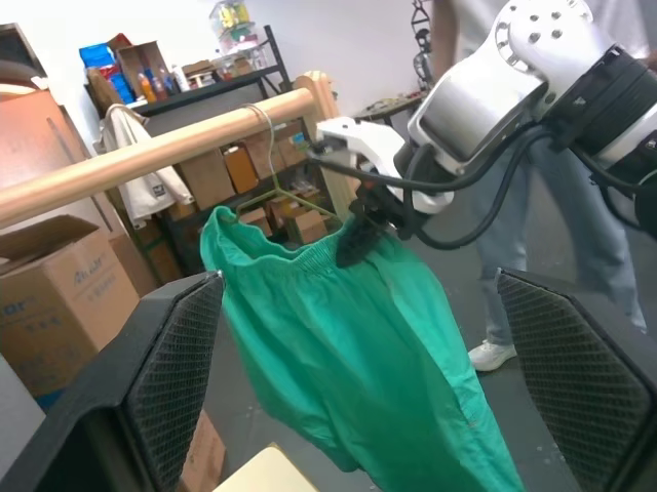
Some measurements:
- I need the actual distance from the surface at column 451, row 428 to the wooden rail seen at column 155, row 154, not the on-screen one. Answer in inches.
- I'd say 14.4 in.
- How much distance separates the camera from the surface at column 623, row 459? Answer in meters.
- Maybe 0.065 m.
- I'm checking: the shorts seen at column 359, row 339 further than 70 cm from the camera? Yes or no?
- no
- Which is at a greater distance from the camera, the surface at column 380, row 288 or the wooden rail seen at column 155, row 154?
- The wooden rail seen at column 155, row 154 is further.
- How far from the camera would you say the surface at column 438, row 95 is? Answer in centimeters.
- It's roughly 25.3 cm from the lens.
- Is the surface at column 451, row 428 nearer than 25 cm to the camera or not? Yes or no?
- no
